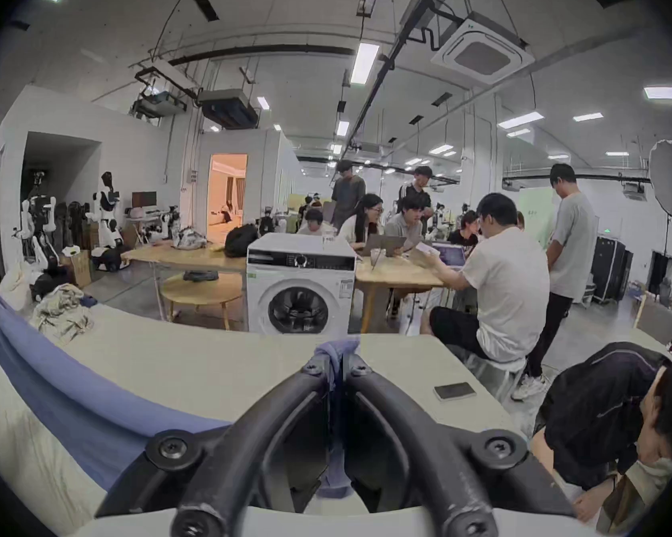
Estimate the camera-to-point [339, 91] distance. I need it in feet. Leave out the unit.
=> 19.3
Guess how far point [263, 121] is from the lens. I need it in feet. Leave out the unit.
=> 22.2
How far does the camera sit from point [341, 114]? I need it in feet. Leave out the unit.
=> 22.5
